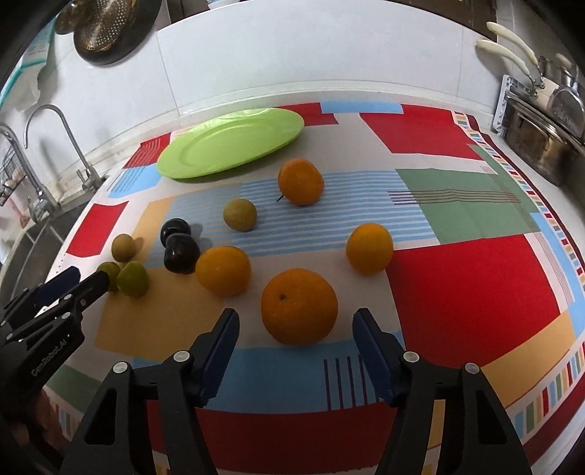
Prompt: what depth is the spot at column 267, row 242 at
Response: 17.4 centimetres.

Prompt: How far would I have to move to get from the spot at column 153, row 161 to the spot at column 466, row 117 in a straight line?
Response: 63.3 centimetres.

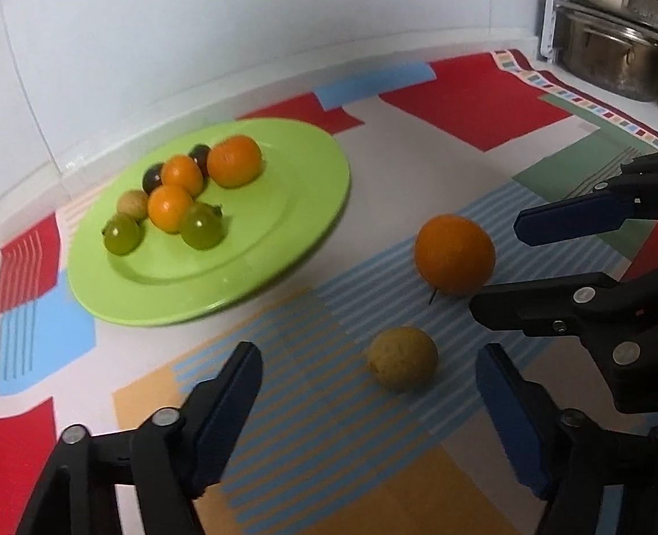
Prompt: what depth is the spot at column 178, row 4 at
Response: 23.2 centimetres.

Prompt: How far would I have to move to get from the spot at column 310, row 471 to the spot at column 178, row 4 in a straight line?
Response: 36.0 centimetres.

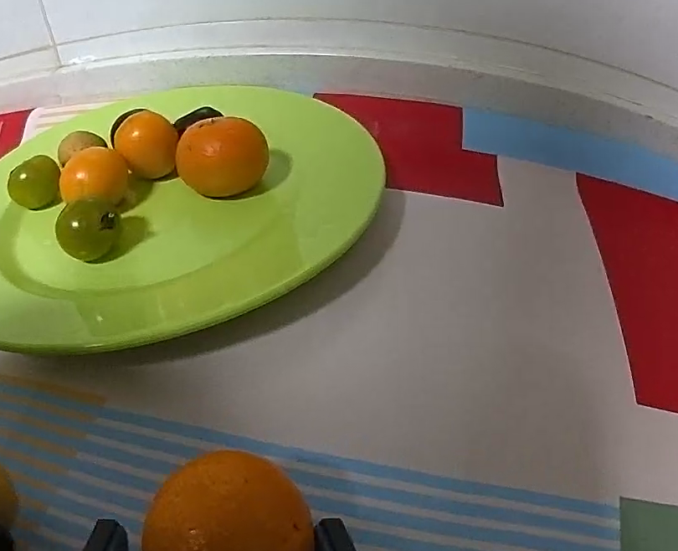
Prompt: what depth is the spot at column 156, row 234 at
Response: 21.3 centimetres.

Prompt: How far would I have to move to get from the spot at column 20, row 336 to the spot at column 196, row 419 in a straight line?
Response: 7.0 centimetres.

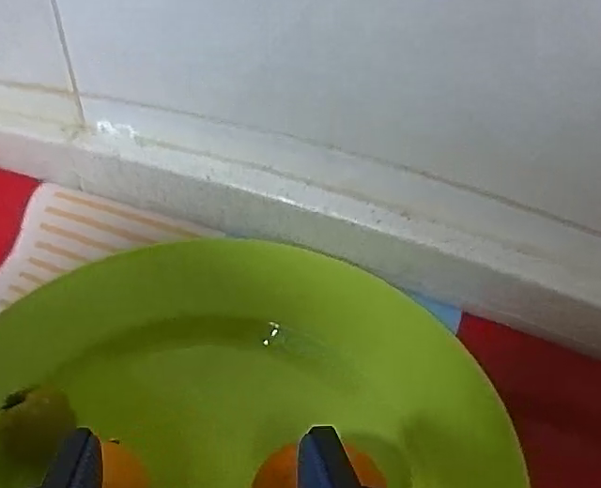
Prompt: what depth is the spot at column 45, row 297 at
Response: 21.6 centimetres.

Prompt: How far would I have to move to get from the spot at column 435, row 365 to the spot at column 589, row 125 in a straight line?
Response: 10.1 centimetres.

